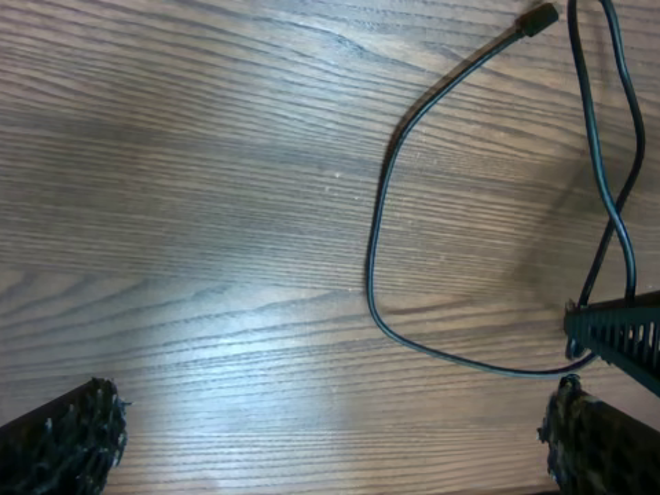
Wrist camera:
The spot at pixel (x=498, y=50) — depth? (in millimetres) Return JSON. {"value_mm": 269}
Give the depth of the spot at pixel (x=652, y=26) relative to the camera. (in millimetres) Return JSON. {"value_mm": 285}
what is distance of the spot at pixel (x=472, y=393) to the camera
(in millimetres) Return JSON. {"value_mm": 366}
